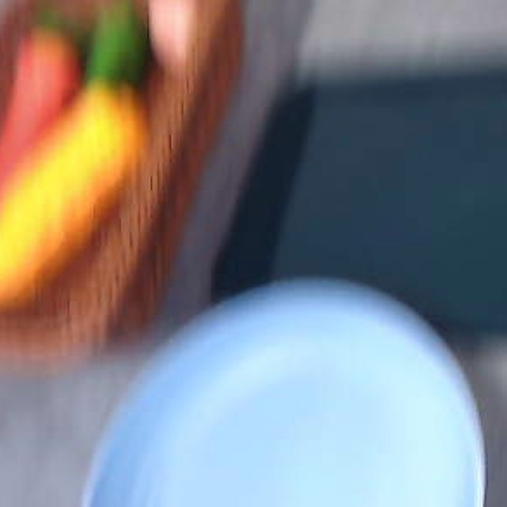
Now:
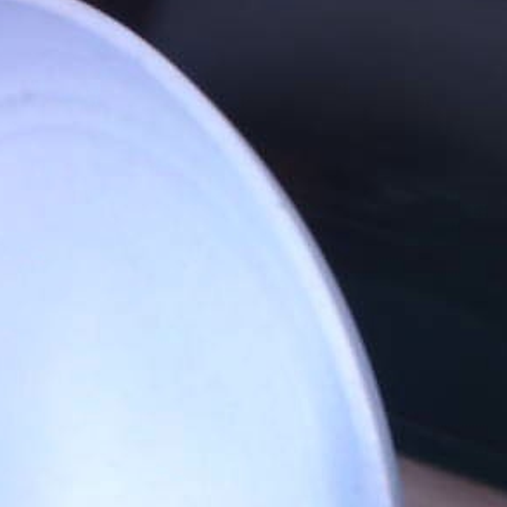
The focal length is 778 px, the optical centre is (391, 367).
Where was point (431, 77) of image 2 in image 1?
[478, 130]
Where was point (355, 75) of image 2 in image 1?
[429, 140]
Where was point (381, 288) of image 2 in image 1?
[456, 255]
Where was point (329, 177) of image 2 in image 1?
[416, 199]
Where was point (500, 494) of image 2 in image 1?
out of view
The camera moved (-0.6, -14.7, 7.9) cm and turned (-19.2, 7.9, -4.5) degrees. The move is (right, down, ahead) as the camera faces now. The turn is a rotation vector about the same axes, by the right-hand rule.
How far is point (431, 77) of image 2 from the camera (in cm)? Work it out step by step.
Match in image 1: (478, 130)
Lens distortion: small
With the camera's turn undone = (478, 130) rotated by (19.2, -7.9, 4.5) degrees = (408, -192)
Shift in y = -192 − 77 = -269 px
Pixels from centre = -192 − 367 = -559 px
Depth = (focal length × move down − pixels from centre × move ahead) / shift = (778 × (-14.7) − (-559) × 7.9) / (-269) = (-11436.6 − (-4416.1)) / (-269) = -7020.5 / (-269) = 26.1 cm
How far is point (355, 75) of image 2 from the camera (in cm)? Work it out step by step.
Match in image 1: (429, 140)
Lens distortion: small
With the camera's turn undone = (429, 140) rotated by (19.2, -7.9, 4.5) degrees = (350, -188)
Shift in y = -188 − 75 = -263 px
Pixels from centre = -188 − 367 = -555 px
Depth = (focal length × move down − pixels from centre × move ahead) / shift = (778 × (-14.7) − (-555) × 7.9) / (-263) = (-11436.6 − (-4384.5)) / (-263) = -7052.1 / (-263) = 26.8 cm
